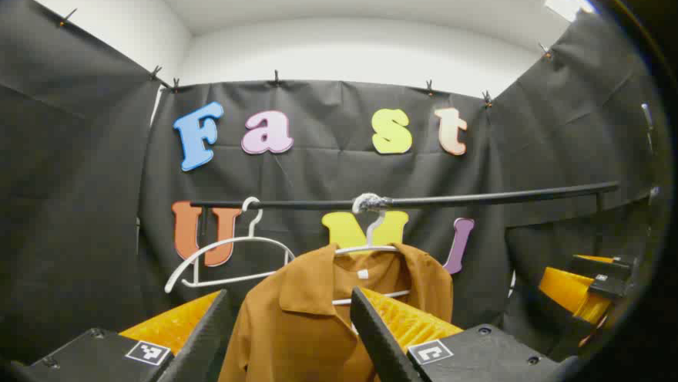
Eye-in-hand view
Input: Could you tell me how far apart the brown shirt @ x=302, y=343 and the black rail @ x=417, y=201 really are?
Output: Around 27.0 cm
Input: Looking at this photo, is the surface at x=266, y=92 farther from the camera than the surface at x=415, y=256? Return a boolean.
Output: True
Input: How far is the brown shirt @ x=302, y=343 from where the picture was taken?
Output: Around 26.6 cm
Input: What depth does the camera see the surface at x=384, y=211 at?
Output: Around 35.3 cm
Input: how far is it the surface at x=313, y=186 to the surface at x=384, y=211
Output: Around 55.1 cm
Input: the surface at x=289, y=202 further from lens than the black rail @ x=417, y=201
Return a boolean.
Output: True
